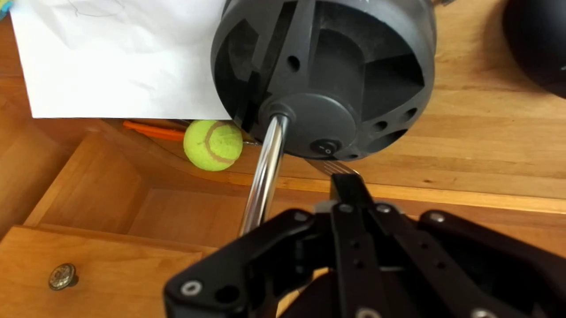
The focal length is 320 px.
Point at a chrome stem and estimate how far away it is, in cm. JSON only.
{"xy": [265, 176], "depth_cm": 18.4}
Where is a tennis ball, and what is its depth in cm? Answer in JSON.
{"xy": [213, 144], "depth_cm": 33.0}
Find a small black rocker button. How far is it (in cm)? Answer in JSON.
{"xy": [326, 147], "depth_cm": 22.8}
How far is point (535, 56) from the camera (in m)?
0.218
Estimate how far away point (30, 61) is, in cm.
31.4
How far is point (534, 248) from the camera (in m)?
0.103
